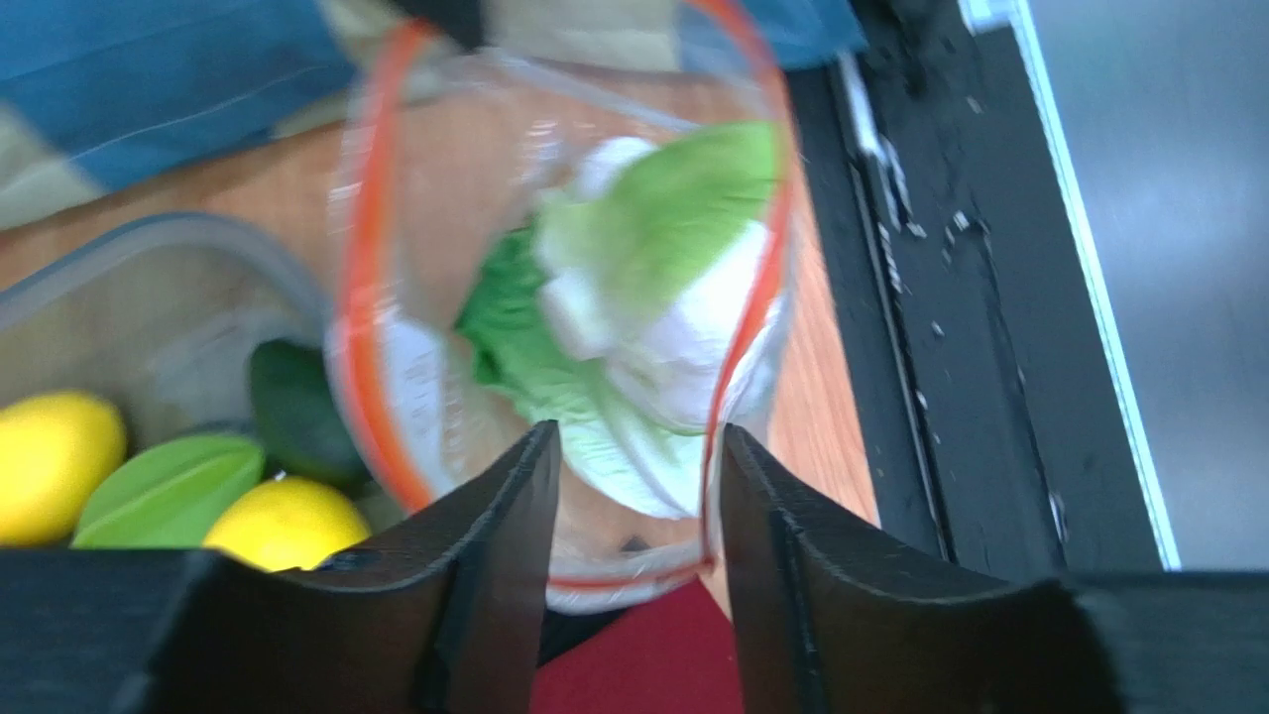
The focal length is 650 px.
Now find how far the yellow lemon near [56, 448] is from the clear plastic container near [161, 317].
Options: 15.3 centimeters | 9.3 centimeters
9.3 centimeters

